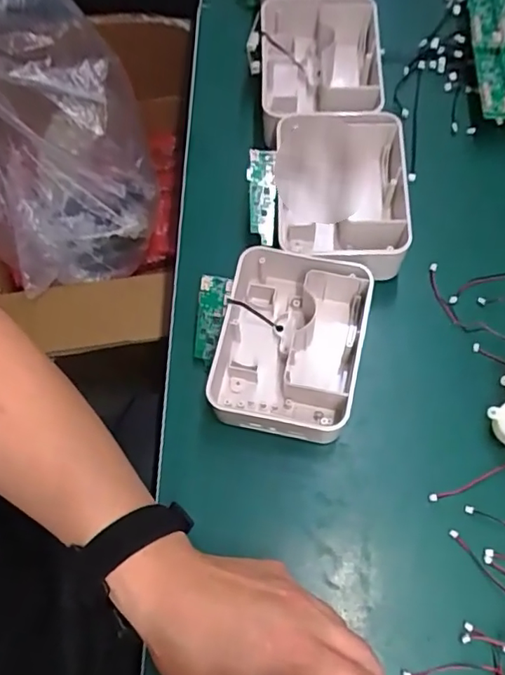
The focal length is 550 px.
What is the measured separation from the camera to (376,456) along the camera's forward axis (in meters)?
0.385

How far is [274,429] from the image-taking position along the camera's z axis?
0.387 m

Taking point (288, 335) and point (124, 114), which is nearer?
point (288, 335)

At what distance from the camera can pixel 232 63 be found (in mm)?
530

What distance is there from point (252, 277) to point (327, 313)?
0.225 feet

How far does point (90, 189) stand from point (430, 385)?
2.175 feet

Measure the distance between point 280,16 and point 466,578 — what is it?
0.498 metres

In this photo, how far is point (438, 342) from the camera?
42.3 centimetres

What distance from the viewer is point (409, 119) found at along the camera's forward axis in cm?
52.0

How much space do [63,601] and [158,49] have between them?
85.7 centimetres

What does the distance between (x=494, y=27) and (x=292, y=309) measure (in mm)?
320

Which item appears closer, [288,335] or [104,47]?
[288,335]

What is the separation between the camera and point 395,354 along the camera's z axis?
42.5cm

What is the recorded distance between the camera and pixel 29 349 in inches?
13.49

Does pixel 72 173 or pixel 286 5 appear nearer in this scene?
pixel 286 5

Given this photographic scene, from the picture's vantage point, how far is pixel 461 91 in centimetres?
53.4

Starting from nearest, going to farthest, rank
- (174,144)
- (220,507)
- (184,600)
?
1. (184,600)
2. (220,507)
3. (174,144)

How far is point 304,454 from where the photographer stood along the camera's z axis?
396 millimetres

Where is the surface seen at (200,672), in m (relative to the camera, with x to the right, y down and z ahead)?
(-0.027, 0.176, 0.262)

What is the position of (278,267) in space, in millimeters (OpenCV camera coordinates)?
(21, -47, 430)

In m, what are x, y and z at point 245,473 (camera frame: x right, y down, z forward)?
(-0.004, 0.102, 0.388)

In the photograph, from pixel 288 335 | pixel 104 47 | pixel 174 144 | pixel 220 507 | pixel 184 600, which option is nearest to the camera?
pixel 184 600
